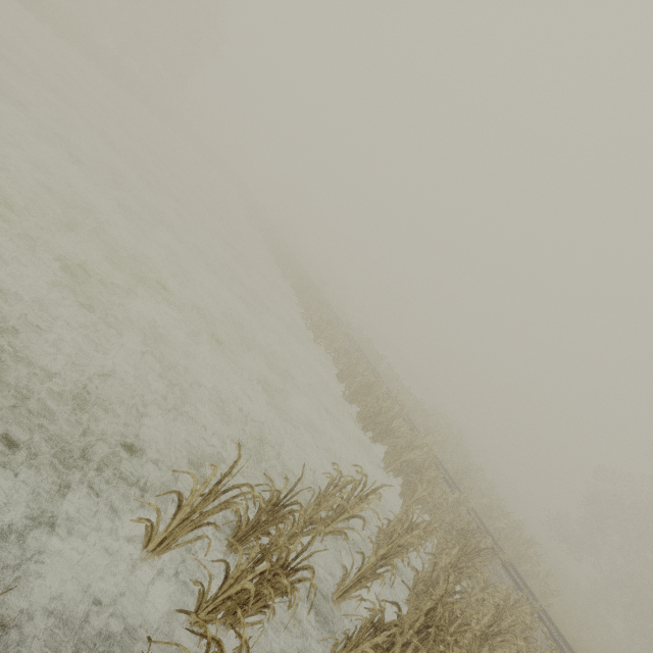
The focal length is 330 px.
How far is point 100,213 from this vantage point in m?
9.80

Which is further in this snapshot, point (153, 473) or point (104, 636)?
point (153, 473)

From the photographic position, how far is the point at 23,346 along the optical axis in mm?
4602

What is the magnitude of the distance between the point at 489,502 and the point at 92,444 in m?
21.5

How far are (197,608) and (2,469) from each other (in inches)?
98.2

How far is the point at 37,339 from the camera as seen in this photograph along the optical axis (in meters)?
4.86

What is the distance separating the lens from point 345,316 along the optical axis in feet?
104

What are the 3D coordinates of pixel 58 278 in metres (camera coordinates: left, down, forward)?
(5.15, -0.93, 6.27)

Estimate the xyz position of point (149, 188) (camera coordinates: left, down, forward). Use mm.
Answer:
(8582, -6702, 15828)

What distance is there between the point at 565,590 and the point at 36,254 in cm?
3401

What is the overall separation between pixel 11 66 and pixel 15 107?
4.50 meters

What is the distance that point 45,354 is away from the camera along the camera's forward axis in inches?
188

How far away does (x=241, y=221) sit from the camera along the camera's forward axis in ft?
108

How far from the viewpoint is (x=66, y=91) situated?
16.3 metres

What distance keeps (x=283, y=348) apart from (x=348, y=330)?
8339mm

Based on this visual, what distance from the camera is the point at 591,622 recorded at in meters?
21.6

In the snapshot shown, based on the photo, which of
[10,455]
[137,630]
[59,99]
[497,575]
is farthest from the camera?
[59,99]

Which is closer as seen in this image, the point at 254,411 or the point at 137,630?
the point at 137,630

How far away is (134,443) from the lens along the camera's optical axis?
4816 mm

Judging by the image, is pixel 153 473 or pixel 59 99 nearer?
pixel 153 473

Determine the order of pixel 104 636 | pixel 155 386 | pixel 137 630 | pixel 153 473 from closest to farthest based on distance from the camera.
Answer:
pixel 104 636 → pixel 137 630 → pixel 153 473 → pixel 155 386
